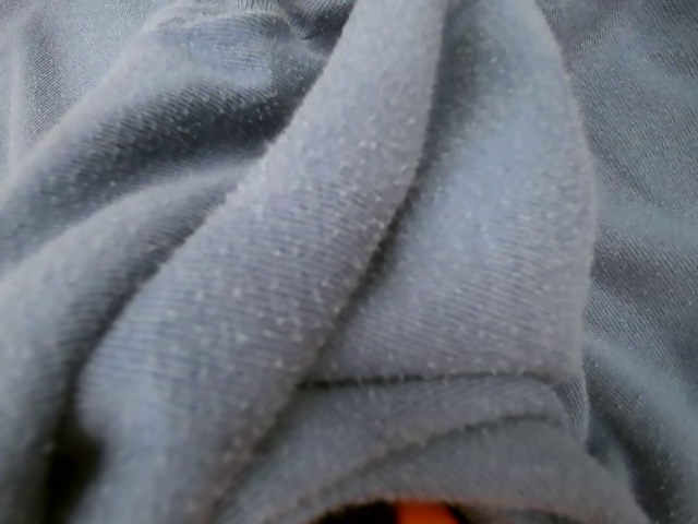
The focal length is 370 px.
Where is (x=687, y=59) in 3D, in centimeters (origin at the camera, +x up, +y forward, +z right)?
(4.9, 8.6, 8.9)

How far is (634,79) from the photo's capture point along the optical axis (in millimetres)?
89

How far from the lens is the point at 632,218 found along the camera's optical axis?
86mm

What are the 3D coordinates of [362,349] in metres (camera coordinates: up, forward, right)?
(-0.018, 0.074, 0.009)

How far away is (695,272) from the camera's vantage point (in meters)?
0.08

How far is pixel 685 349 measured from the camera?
0.273ft

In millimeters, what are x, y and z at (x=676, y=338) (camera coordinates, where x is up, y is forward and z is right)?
(-18, 84, 82)

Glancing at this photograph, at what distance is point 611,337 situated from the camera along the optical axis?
3.33 inches

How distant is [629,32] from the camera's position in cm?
9.0

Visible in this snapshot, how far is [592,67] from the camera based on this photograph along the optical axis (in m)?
0.09

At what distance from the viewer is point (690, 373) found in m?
0.08

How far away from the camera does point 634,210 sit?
0.283ft
